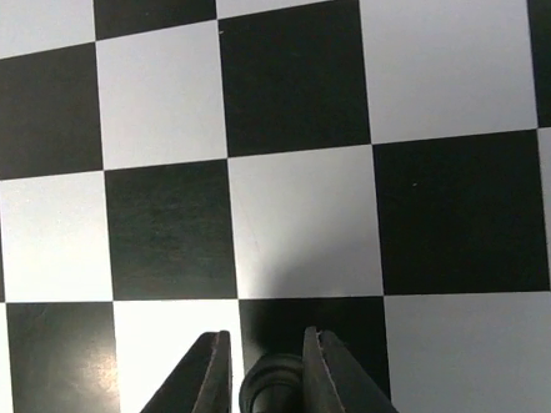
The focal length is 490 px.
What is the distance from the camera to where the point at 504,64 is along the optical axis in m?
0.10

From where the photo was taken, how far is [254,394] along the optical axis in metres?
0.10

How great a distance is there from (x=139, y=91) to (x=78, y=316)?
57 mm

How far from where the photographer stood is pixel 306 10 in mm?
103

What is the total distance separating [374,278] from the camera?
103 mm

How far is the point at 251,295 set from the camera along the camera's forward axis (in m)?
0.11

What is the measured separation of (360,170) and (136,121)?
0.05m

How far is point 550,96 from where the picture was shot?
9.4cm

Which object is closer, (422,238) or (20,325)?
(422,238)

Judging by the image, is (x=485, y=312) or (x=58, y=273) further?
(x=58, y=273)

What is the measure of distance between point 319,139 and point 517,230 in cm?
4.3

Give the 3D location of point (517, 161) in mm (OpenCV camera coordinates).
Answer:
(47, -9, 96)

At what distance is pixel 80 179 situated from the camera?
11.7 cm

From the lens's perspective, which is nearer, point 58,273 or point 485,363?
point 485,363

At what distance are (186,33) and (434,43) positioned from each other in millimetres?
54

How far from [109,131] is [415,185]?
7.1 centimetres

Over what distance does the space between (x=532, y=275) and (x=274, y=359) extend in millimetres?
54

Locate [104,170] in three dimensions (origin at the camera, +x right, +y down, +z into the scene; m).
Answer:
(-0.041, -0.009, 0.116)

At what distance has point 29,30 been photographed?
11.9 cm

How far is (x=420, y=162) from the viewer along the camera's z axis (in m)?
0.10

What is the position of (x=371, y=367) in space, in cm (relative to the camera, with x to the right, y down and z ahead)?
(2.0, 3.4, 10.4)
